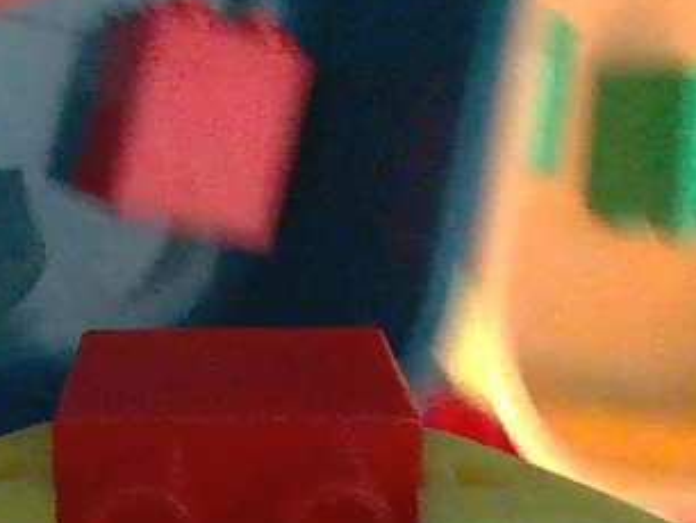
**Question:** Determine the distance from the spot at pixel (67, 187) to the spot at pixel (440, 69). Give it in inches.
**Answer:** 3.2 in

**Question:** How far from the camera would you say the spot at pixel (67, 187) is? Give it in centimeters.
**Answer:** 18.0 cm

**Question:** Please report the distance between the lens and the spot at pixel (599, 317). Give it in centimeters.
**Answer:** 25.9 cm

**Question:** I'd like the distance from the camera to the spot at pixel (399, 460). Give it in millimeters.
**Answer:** 77 mm

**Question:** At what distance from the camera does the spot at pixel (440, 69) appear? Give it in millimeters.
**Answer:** 161 mm

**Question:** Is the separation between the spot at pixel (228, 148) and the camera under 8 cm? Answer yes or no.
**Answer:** No

